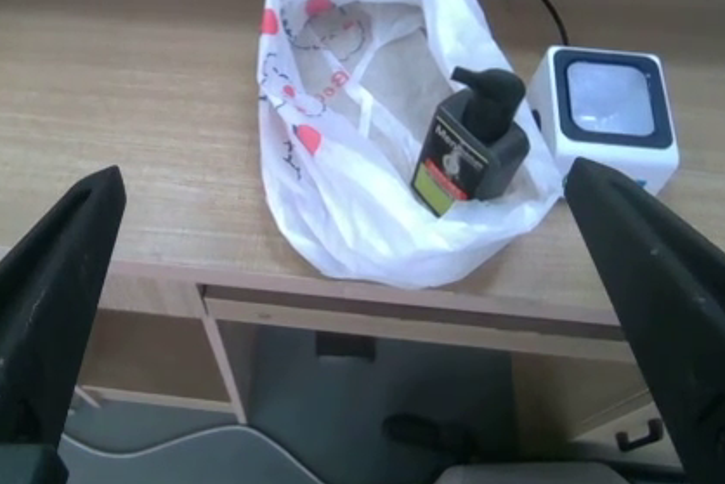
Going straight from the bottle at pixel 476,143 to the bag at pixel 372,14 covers 24 cm.
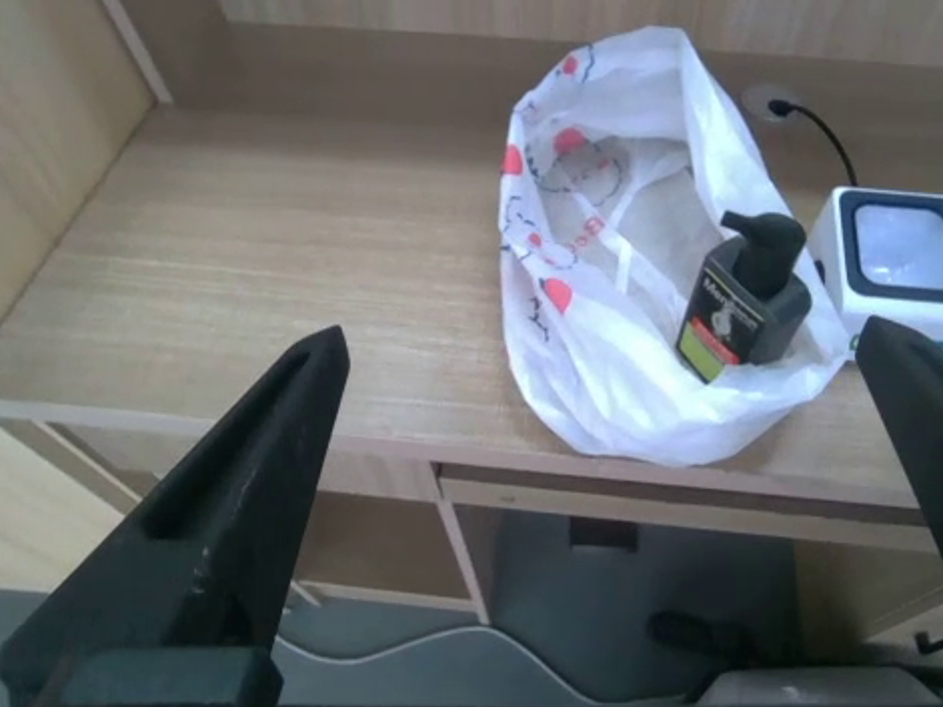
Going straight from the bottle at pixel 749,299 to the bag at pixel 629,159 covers 24 cm.
